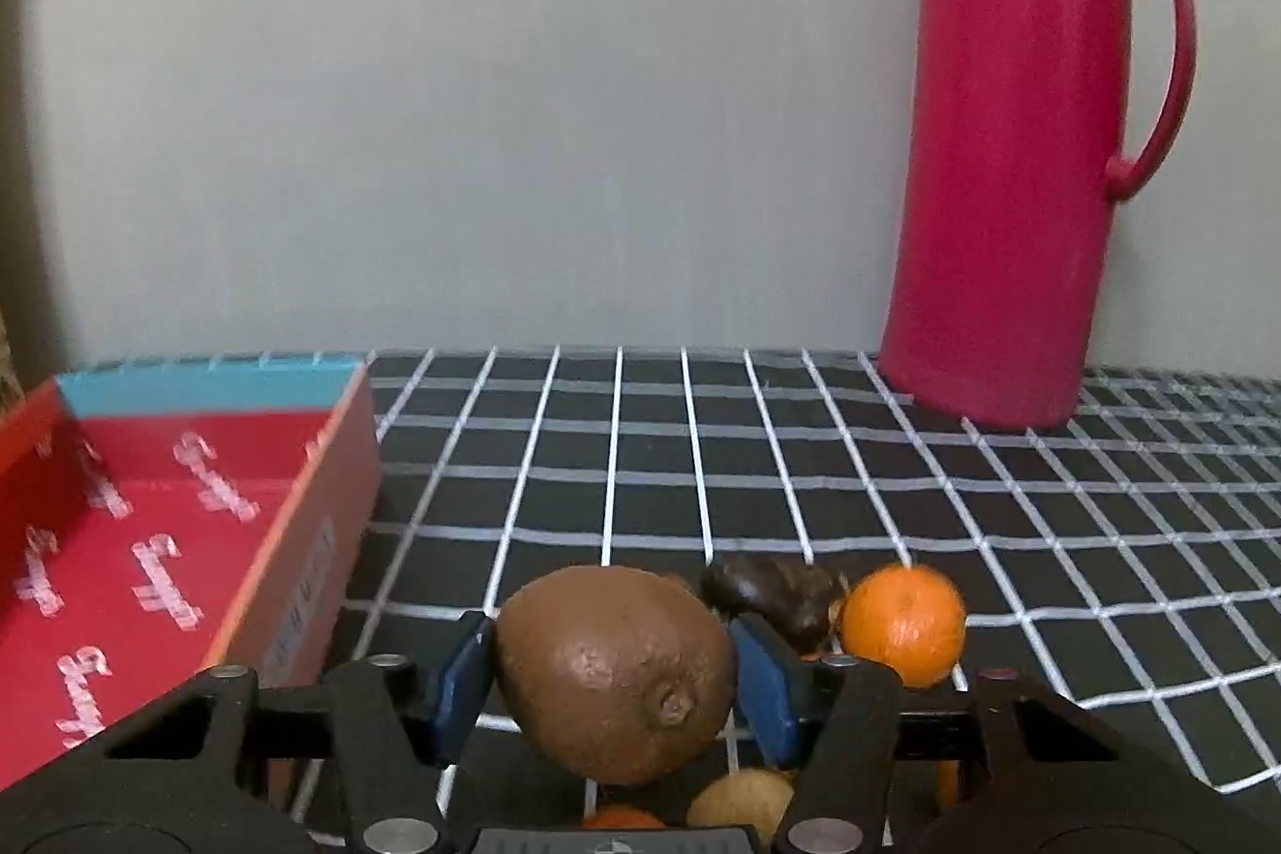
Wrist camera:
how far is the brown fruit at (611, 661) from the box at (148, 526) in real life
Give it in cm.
24.5 cm

